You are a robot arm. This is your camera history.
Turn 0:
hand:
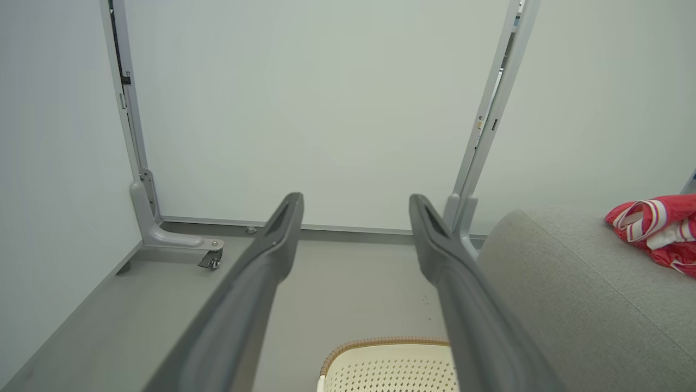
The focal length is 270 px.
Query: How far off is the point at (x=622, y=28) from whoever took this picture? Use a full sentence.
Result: From the viewpoint of this photo, the point at (x=622, y=28) is 71.6 centimetres away.
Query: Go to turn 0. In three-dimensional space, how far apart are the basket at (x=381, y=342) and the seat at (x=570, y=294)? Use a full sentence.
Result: Between the basket at (x=381, y=342) and the seat at (x=570, y=294), the distance is 34.6 centimetres.
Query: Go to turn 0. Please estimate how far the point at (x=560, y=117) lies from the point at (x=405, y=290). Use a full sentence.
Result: In the real scene, the point at (x=560, y=117) and the point at (x=405, y=290) are separated by 72.6 centimetres, point to point.
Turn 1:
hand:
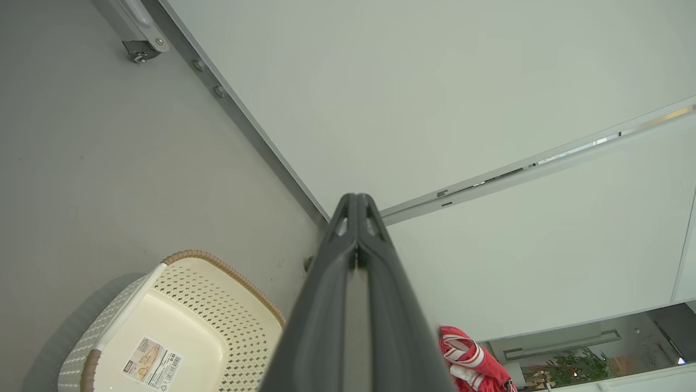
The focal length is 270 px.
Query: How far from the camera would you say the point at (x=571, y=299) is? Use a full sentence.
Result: The point at (x=571, y=299) has a depth from the camera of 112.1 centimetres.
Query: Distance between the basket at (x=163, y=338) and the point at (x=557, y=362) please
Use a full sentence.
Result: Between the basket at (x=163, y=338) and the point at (x=557, y=362), the distance is 567.2 centimetres.
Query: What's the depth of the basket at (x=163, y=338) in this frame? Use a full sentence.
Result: From the lens, the basket at (x=163, y=338) is about 44.4 centimetres away.
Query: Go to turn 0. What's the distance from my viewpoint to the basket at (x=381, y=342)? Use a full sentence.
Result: The z-distance from the camera to the basket at (x=381, y=342) is 46.9 centimetres.
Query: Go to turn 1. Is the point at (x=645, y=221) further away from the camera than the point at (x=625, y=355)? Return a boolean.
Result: false
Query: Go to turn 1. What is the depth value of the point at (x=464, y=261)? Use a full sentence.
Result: The point at (x=464, y=261) has a depth from the camera of 104.2 centimetres.
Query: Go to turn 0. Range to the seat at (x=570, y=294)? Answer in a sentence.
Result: The distance from the camera to the seat at (x=570, y=294) comes out to 45.7 centimetres.
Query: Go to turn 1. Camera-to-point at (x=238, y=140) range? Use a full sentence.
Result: The camera sees the point at (x=238, y=140) at a depth of 81.3 centimetres.
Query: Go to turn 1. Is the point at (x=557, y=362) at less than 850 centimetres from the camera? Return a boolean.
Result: true
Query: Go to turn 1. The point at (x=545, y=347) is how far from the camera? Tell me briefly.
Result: The depth at the point at (x=545, y=347) is 405.7 centimetres.
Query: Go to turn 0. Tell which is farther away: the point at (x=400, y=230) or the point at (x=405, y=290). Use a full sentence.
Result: For the point at (x=400, y=230) versus the point at (x=405, y=290), the deeper object is the point at (x=400, y=230).
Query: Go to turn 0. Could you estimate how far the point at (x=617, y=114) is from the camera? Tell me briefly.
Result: The point at (x=617, y=114) is at a depth of 82.9 centimetres.
